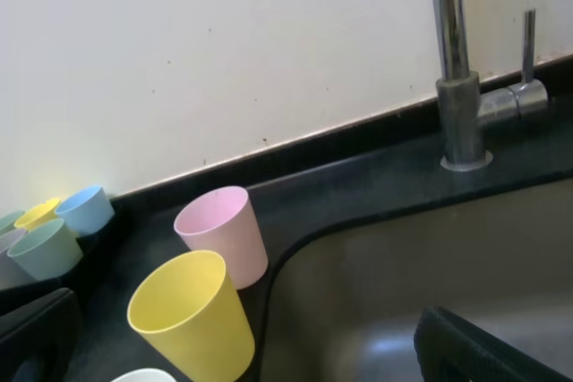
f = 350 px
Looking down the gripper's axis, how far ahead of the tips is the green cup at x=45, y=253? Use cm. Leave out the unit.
26.4
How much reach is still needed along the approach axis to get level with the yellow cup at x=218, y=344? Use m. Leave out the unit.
0.085
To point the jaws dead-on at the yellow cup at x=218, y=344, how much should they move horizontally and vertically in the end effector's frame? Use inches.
left by 0.9, then down by 4.7
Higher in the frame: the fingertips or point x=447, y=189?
point x=447, y=189
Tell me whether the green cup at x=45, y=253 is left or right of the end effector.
left
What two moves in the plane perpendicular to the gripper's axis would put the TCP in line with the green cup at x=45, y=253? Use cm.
left by 25.3, then down by 18.7
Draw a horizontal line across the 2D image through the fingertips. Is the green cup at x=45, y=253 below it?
no
